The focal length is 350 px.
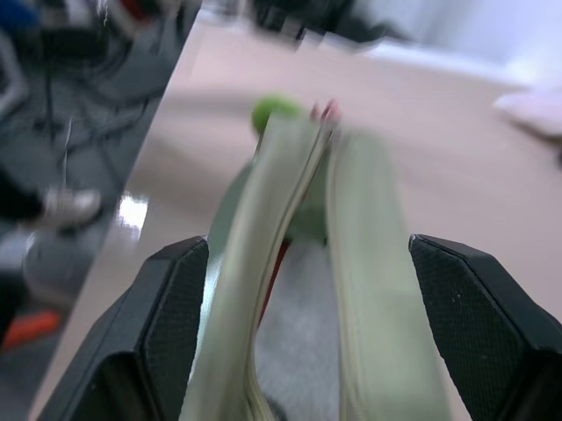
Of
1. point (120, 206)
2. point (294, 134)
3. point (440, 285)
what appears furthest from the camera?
point (120, 206)

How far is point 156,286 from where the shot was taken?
7.0 cm

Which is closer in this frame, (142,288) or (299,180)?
(142,288)

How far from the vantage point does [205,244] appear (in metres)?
0.099

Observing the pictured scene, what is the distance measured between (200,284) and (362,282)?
6.0 centimetres

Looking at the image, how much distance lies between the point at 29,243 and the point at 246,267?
0.469 metres

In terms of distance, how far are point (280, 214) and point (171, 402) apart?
99mm

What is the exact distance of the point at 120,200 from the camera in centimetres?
33.8

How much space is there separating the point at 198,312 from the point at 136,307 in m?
0.026

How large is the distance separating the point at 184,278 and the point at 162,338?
17mm

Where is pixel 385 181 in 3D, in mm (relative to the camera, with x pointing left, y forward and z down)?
(-57, 184, -15)

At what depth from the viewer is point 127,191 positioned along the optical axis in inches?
13.61

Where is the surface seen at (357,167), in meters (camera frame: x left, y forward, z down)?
(-0.043, 0.185, -0.022)

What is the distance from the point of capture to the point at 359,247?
140 mm

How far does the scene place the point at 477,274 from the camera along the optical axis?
0.073m

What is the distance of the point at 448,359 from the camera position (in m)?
0.082

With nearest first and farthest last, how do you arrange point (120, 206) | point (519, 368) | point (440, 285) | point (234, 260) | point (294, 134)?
point (519, 368) → point (440, 285) → point (234, 260) → point (294, 134) → point (120, 206)

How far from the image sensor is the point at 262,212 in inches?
5.93

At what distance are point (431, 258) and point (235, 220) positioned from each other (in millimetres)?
80

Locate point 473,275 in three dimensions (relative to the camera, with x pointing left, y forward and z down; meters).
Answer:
(-0.042, 0.074, 0.014)

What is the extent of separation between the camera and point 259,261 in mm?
139

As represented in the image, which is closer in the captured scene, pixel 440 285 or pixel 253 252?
pixel 440 285
